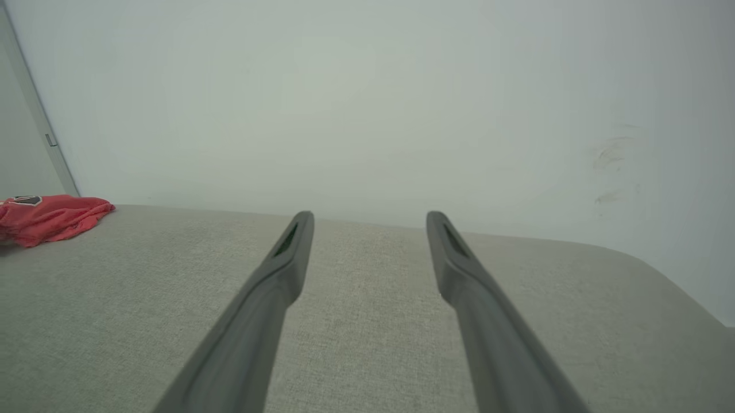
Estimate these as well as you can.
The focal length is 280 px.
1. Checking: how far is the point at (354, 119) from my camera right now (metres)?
0.589 m.
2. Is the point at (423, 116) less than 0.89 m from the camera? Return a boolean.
True
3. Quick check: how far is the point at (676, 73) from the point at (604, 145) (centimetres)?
16.3 cm.
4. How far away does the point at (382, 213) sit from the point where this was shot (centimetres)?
65.9 cm.
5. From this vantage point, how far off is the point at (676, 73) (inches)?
18.3 in.
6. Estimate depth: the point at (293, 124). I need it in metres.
0.616 m.
